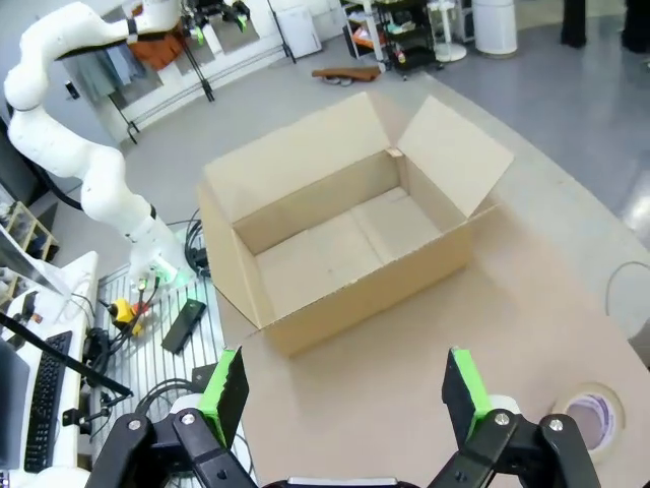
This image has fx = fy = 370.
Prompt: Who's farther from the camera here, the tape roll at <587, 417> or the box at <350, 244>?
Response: The box

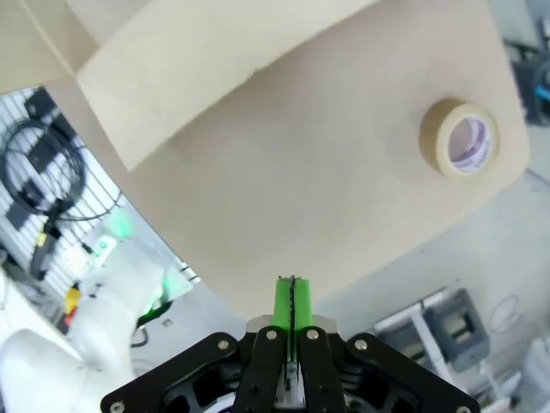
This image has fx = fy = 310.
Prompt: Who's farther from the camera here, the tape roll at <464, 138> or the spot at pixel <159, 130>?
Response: The tape roll at <464, 138>

